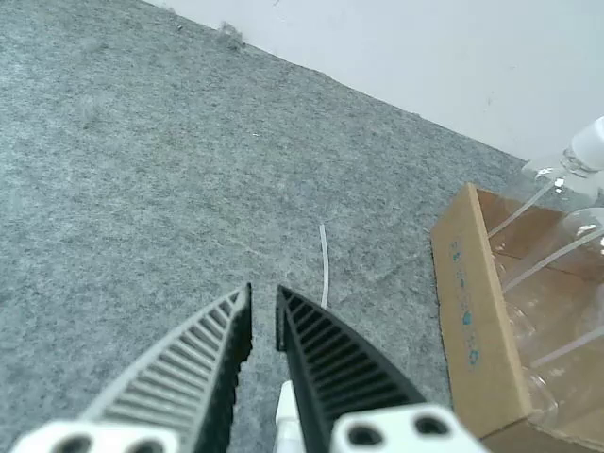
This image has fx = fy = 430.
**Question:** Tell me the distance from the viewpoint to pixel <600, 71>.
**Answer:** 15.8 inches

